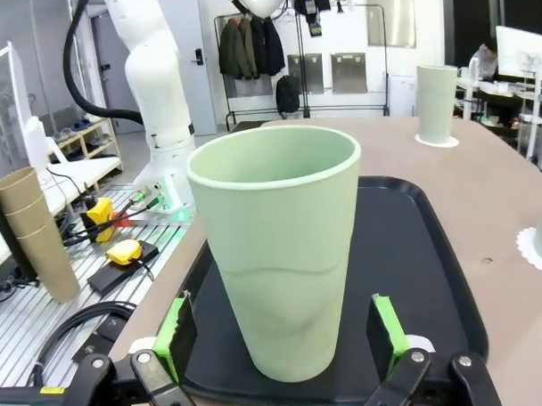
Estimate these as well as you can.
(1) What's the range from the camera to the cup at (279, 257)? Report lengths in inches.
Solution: 6 in.
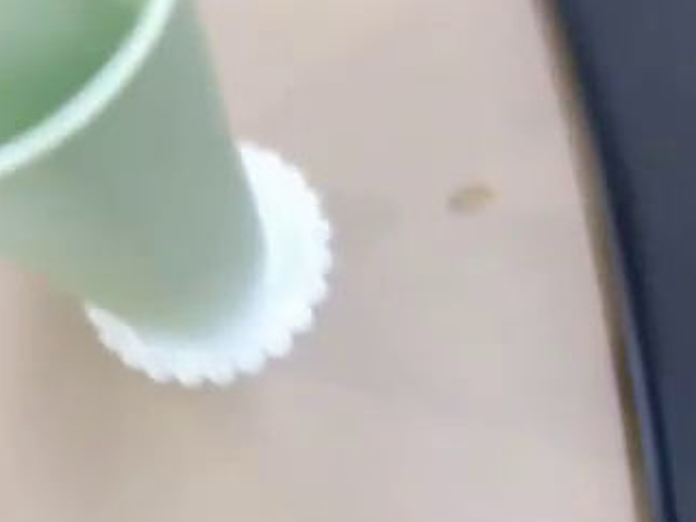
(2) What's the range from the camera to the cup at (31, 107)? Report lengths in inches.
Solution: 9 in.
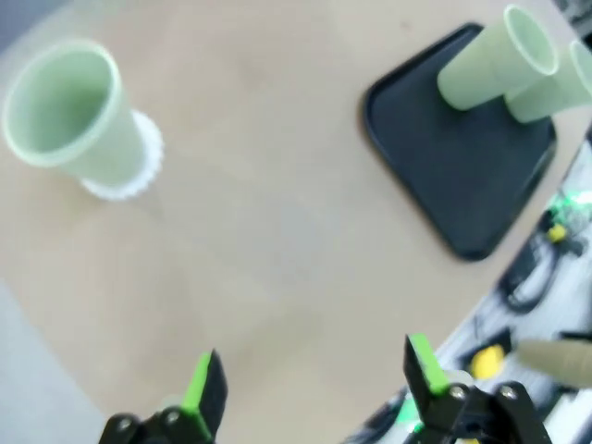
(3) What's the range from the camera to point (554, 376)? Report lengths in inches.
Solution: 18 in.
